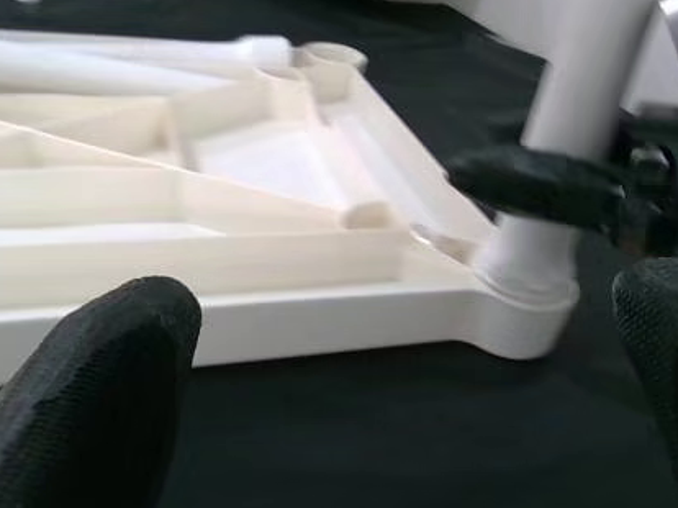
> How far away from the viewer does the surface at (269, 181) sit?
About 42.7 cm
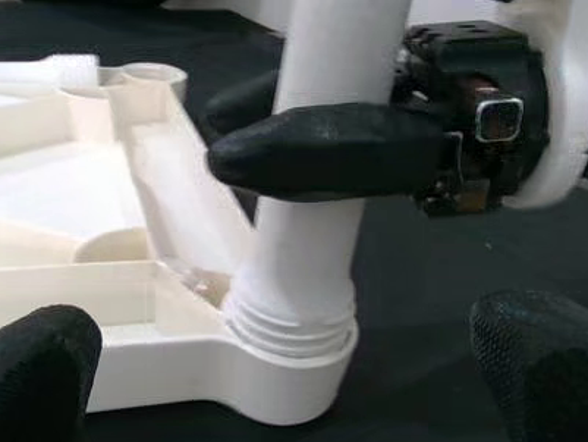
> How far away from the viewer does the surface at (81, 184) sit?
About 36.4 cm
